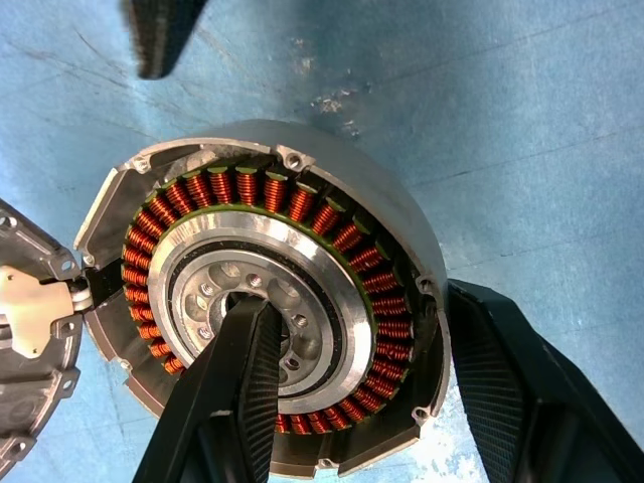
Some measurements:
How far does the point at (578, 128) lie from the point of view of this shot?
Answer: Approx. 4.8 in.
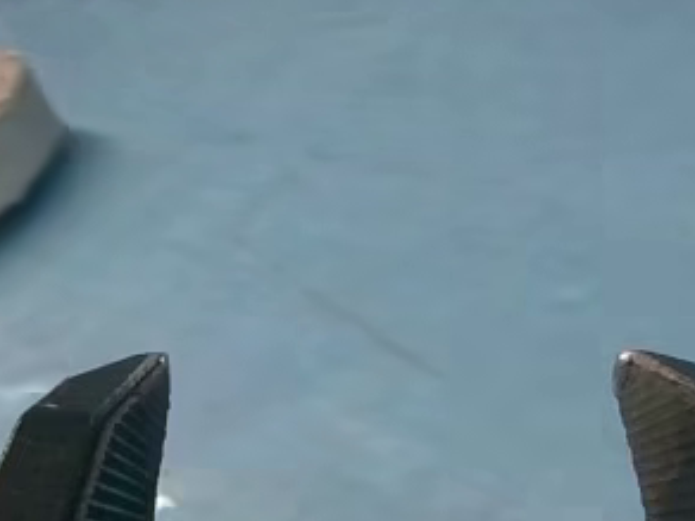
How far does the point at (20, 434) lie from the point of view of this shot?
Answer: Approx. 3.0 in.
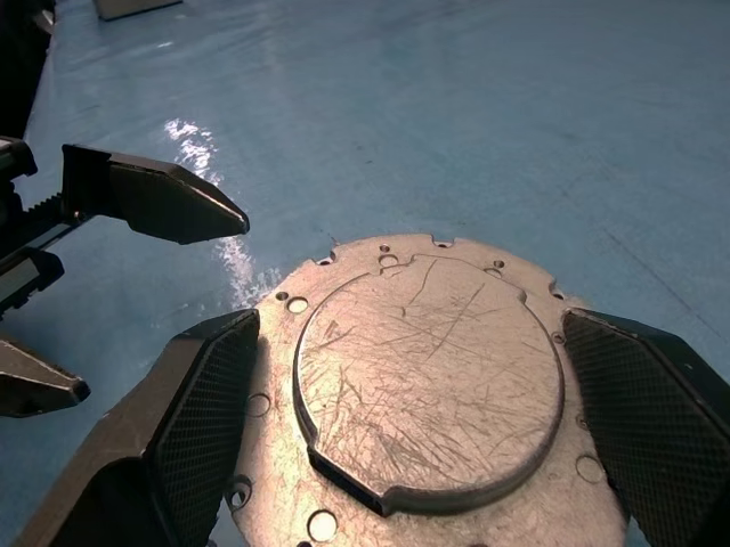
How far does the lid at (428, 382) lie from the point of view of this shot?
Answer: Approx. 3.4 in.
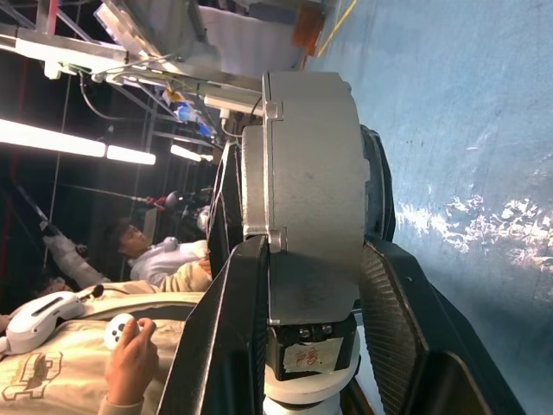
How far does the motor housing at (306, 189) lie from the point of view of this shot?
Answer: Approx. 3.5 in.
